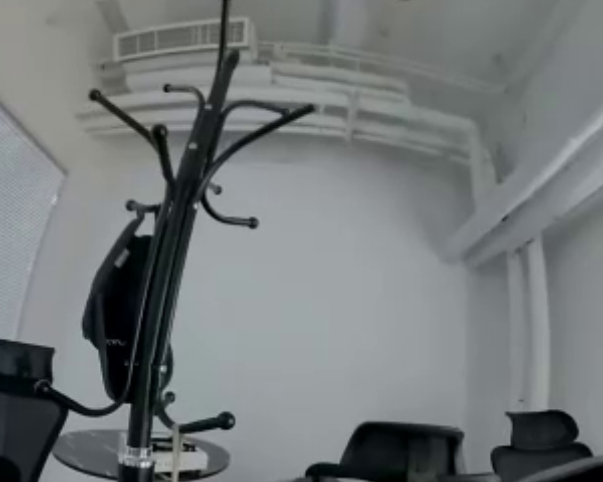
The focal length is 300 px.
Q: How far apart, point to point, are the umbrella @ x=121, y=324 and the surface at x=356, y=187?
(A) 197 cm
(B) 128 cm
(C) 83 cm
(D) 304 cm
A: A
Q: Okay, the surface at x=535, y=201 versus the umbrella @ x=121, y=324: which one's closer to the camera?
(A) the surface at x=535, y=201
(B) the umbrella @ x=121, y=324
A: B
Q: Which is further into the scene, the surface at x=220, y=368 or the surface at x=280, y=77?
(A) the surface at x=220, y=368
(B) the surface at x=280, y=77
A: B
Q: Who is nearer to the camera, the surface at x=276, y=316 or the surface at x=300, y=205?
(A) the surface at x=300, y=205
(B) the surface at x=276, y=316
A: B
Q: How far does the surface at x=179, y=121 lie from the point of view of this shot?
(A) 214 cm
(B) 98 cm
A: A
Q: distance camera the surface at x=356, y=187
(A) 218 cm
(B) 781 cm
(C) 412 cm
(D) 115 cm
A: A
